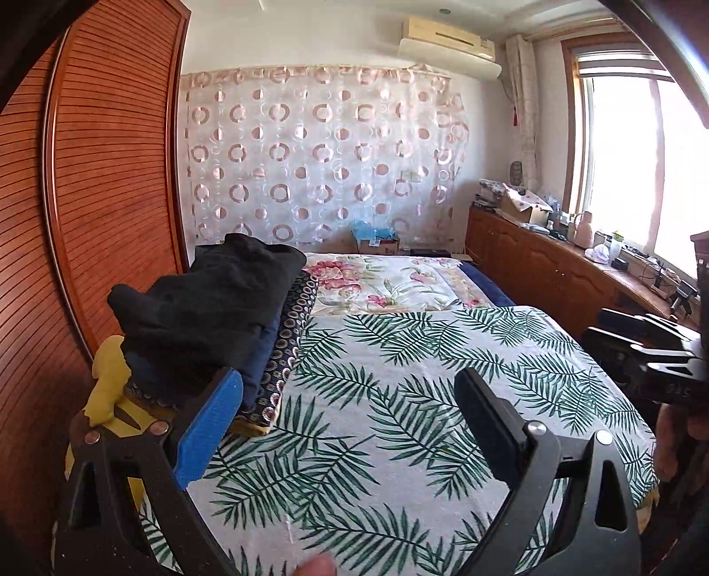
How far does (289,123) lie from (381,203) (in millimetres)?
921

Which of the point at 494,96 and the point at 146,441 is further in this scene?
the point at 494,96

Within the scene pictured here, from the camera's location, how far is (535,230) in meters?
1.432

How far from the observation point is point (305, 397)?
31.4 cm

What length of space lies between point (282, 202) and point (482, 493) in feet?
6.719

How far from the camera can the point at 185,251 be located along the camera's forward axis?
1.148 metres

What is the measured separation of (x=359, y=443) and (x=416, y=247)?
2.061 metres

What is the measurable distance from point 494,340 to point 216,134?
7.037 ft

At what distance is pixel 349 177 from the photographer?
6.178ft

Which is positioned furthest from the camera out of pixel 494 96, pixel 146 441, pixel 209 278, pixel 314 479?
pixel 494 96

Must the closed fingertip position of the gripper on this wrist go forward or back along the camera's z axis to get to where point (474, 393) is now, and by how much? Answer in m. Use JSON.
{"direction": "back", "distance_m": 0.034}

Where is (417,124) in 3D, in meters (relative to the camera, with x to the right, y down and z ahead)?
(0.522, -1.335, 1.727)

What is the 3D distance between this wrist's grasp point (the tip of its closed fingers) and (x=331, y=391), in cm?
20.7

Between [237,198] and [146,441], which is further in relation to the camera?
[237,198]

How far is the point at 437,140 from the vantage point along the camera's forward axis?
1791 mm

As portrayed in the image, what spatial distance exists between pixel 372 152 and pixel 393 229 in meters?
0.621

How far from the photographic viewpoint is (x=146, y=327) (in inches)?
10.19

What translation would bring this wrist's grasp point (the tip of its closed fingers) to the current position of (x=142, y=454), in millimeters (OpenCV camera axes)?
(-62, 11, -73)

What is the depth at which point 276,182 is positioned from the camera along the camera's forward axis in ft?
6.060

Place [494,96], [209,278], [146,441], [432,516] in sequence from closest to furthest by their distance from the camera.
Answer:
[146,441] → [432,516] → [209,278] → [494,96]

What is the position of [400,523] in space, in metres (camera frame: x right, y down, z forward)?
(0.044, 0.182, 0.173)

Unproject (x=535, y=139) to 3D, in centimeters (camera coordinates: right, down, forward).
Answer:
(148.0, -128.6, 152.3)

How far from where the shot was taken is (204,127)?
1567 millimetres

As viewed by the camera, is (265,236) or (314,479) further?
(265,236)

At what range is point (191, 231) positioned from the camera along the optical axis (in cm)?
195.0

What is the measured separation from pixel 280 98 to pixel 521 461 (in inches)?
85.88

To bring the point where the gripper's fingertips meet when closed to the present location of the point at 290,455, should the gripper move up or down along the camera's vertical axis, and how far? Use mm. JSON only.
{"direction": "down", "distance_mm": 113}
